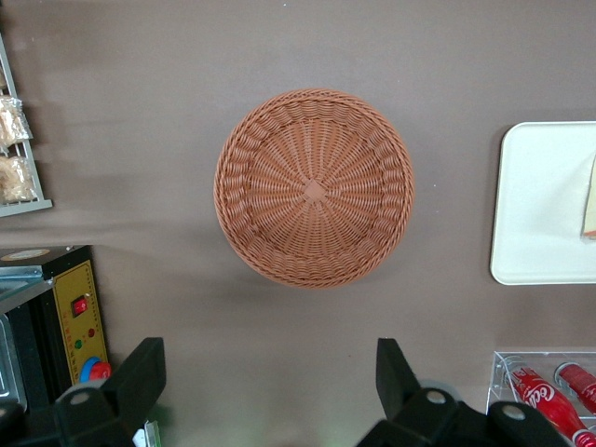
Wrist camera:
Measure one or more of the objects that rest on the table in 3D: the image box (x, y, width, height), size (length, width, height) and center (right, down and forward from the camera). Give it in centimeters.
round wicker basket: [214, 89, 200, 199]; [28.4, 28.4, 5.8]; [2.3, -5.0, 55.7] cm

